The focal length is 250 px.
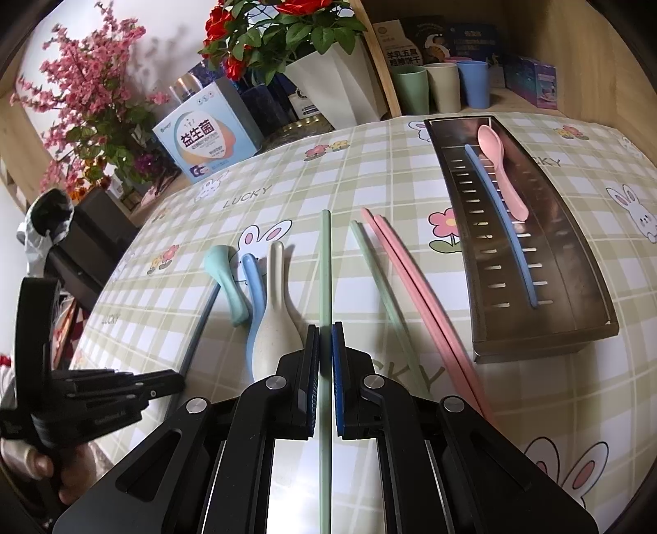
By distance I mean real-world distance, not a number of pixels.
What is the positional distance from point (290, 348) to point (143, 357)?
0.221m

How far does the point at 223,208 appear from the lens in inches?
15.23

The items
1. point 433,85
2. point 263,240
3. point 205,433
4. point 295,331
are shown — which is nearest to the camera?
point 205,433

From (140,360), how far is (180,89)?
0.749 meters

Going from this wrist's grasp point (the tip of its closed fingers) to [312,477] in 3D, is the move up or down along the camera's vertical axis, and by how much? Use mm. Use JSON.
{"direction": "down", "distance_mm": 87}

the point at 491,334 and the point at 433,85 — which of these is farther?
the point at 433,85

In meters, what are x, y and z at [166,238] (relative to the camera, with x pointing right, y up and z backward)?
(-0.310, 0.068, -0.426)

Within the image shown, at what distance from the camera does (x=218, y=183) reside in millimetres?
481

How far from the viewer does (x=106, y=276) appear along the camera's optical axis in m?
0.612

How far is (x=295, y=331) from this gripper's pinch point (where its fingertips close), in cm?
5.3

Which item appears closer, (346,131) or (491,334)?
(491,334)

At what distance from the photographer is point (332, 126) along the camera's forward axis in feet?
1.637

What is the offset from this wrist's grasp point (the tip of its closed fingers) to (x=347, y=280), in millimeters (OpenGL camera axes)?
(17, 31, -73)

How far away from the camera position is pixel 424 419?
0.065 m

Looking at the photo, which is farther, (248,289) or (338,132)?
(338,132)

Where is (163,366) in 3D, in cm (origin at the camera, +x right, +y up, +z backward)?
(-17.2, -10.0, -21.9)

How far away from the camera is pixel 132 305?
1.076ft

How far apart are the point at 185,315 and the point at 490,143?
1.316ft

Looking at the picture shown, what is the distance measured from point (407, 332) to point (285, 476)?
125mm

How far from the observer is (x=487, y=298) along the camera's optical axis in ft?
0.482

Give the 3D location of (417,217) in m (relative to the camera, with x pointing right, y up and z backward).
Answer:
(0.084, 0.050, -0.216)

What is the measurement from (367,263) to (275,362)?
0.106 meters

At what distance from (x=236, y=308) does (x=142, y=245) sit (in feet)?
1.429

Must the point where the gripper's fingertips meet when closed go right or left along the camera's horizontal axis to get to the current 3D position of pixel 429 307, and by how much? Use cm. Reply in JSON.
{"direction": "right", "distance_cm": 6.9}

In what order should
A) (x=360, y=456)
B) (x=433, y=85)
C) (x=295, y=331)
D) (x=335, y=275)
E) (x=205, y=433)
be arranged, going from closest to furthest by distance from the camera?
(x=205, y=433) < (x=360, y=456) < (x=295, y=331) < (x=335, y=275) < (x=433, y=85)

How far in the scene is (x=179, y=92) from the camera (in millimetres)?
533

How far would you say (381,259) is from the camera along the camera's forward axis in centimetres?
20.2
